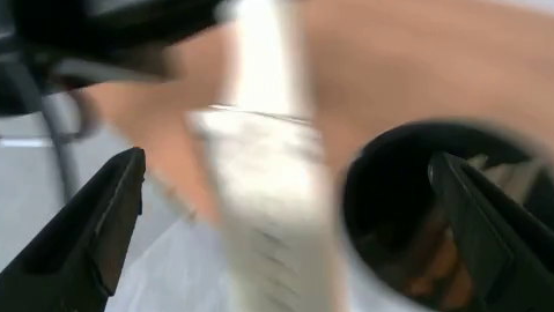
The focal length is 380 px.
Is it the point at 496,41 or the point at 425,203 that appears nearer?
the point at 425,203

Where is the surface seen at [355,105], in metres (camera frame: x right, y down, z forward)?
(0.122, -0.079, 0.602)

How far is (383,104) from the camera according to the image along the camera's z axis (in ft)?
1.939

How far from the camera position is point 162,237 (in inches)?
55.18

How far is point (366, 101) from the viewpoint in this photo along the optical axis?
60.2cm

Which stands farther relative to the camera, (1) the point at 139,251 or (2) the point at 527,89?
(1) the point at 139,251

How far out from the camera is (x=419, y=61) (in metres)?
0.632

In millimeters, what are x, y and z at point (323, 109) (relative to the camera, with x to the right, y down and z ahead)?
(72, -74, 611)

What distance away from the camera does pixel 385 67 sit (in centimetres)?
64.1

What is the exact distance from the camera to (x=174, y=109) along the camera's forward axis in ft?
2.282

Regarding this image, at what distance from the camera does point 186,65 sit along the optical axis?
0.774 m

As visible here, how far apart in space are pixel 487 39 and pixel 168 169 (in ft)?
1.830

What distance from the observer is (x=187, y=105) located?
0.692 m

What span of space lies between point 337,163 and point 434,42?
0.975 feet

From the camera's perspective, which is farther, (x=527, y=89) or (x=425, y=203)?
(x=527, y=89)

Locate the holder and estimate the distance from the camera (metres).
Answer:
[385,212], 0.262 metres

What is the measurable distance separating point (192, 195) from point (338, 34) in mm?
413

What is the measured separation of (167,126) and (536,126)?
56.0 cm

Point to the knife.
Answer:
(270, 240)
